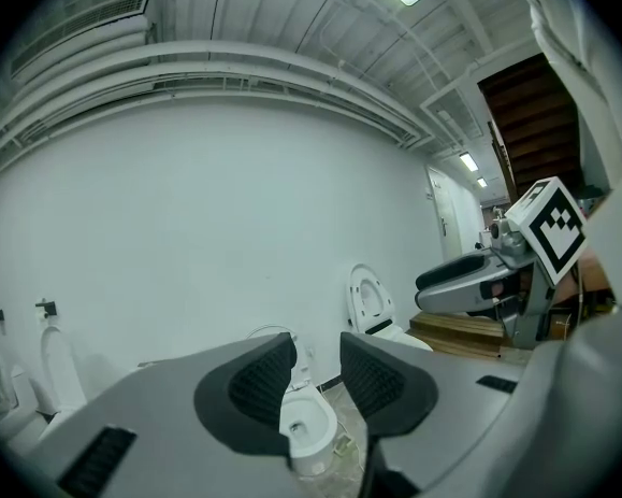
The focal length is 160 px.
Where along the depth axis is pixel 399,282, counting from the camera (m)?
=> 1.633 m
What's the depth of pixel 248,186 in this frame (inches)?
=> 41.2 in
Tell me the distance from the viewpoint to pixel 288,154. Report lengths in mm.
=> 1212 mm
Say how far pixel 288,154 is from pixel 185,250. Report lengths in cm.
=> 103.0 cm
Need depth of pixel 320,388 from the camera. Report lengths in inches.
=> 42.8 in
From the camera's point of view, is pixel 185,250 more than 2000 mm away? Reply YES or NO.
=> NO
